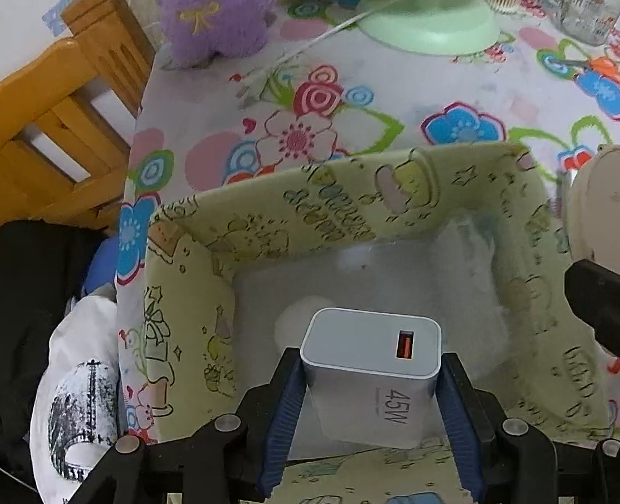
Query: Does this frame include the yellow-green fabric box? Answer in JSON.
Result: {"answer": true}
